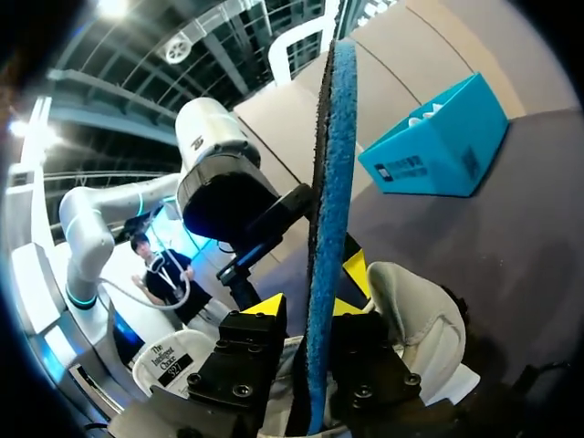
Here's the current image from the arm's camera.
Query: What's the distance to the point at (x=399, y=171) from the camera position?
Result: approx. 387mm
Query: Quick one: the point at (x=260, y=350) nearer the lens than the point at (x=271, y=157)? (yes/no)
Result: yes
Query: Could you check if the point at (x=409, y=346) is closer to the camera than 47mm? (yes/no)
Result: no
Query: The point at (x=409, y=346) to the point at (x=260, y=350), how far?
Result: approx. 66mm
